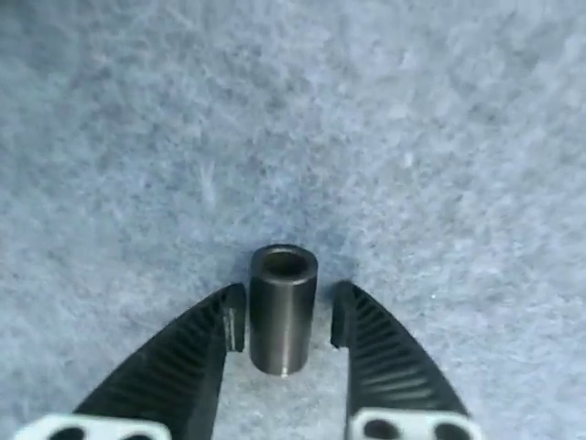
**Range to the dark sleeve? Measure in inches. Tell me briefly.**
Roughly 4.2 inches from the viewpoint.

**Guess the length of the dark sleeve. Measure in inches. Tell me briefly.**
around 1.5 inches

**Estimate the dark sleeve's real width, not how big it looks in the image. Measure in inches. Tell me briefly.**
0.7 inches

